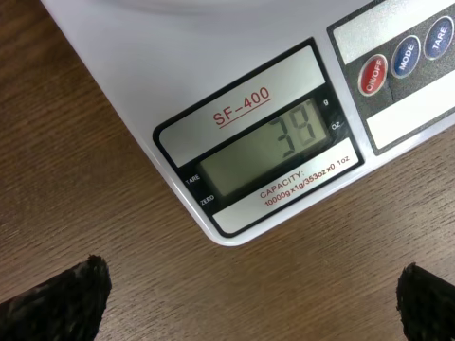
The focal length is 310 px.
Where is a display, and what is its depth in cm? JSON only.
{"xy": [293, 133], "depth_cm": 12.1}
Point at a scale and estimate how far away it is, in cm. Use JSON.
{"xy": [274, 95], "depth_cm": 11.4}
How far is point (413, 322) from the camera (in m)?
0.087
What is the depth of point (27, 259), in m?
0.140
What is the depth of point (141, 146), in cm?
11.3
